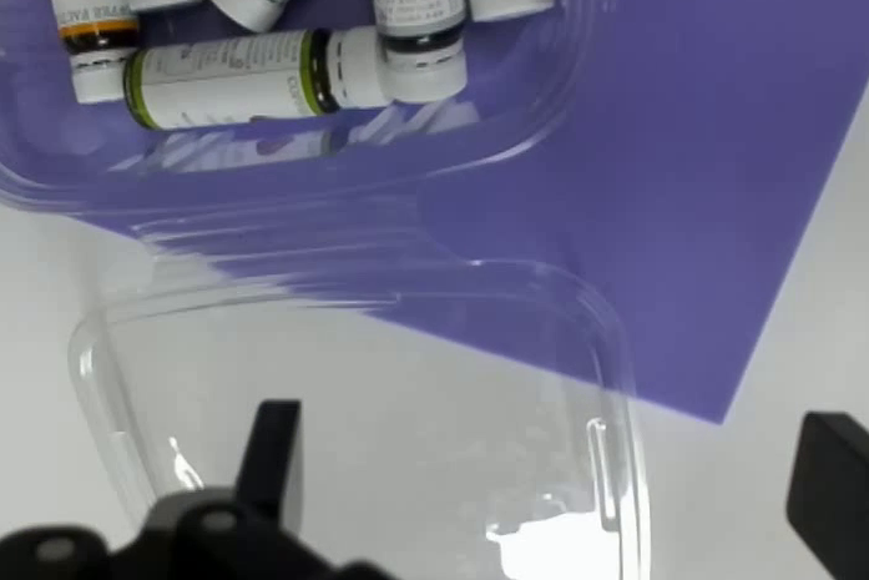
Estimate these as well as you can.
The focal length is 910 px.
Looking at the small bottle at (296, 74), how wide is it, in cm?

2.3 cm

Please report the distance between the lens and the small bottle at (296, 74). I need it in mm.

254 mm

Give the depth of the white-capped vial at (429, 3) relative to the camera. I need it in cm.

23.1 cm

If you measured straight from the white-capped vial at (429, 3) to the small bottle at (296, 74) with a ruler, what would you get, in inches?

1.7 in

